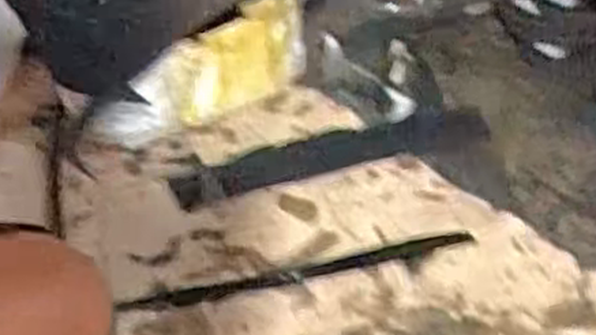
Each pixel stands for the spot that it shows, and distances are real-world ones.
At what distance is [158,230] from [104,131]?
0.085 metres

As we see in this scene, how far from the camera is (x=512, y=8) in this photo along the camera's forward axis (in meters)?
0.773

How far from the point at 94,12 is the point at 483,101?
0.323 meters

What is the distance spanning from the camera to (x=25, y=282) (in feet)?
1.569

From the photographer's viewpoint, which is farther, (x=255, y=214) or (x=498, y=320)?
(x=255, y=214)

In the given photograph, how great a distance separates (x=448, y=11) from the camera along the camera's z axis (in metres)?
0.775

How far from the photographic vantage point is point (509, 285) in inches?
23.70

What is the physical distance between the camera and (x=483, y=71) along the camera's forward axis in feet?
2.439

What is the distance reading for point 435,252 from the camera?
2.041ft

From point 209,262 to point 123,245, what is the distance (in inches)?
2.51

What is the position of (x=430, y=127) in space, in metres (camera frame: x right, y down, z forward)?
(0.105, -0.032, 0.702)

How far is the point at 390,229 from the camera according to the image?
638 mm

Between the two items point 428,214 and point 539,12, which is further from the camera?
point 539,12

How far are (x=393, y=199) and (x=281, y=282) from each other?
0.354 feet

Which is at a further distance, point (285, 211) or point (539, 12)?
point (539, 12)

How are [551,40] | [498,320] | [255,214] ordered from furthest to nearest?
[551,40] → [255,214] → [498,320]

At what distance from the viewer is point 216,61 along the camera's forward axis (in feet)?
2.126

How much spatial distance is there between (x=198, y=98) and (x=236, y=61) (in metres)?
0.041

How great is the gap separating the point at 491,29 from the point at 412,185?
0.189 m

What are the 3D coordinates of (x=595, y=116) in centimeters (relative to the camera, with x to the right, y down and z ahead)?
(23.4, -4.0, 69.6)

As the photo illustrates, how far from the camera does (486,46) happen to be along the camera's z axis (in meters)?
0.759

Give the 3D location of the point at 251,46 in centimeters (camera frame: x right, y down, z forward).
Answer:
(-3.4, -8.9, 65.6)

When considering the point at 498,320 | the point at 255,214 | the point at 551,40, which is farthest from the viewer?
the point at 551,40
